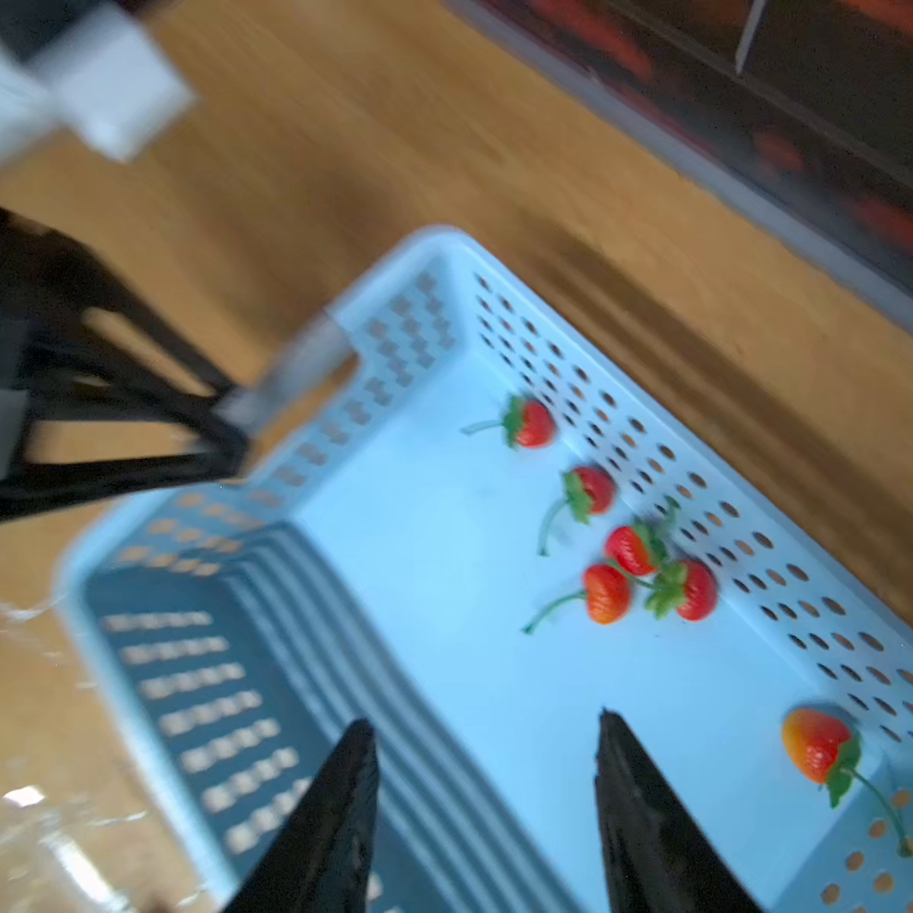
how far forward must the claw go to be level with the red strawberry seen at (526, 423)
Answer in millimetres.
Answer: 183
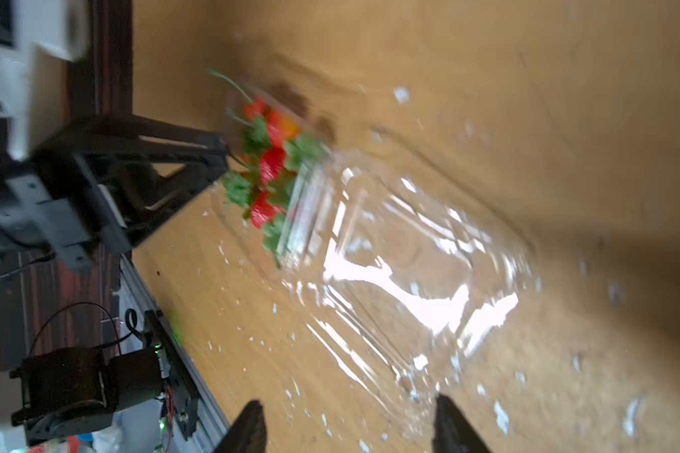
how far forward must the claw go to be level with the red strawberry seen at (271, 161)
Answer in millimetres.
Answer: 149
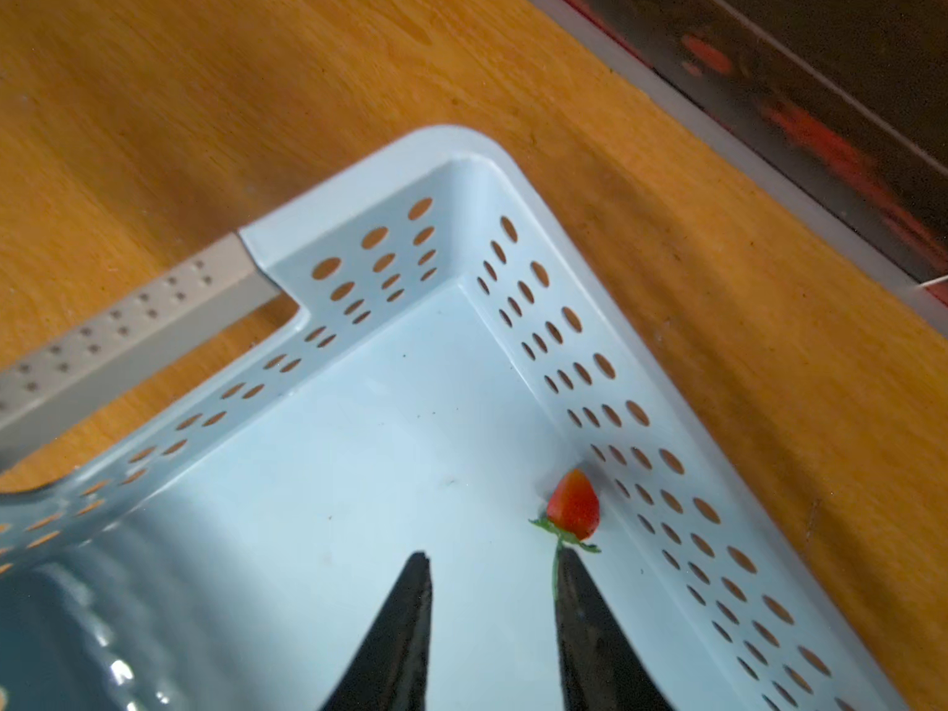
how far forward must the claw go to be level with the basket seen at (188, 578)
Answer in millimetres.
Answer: 48
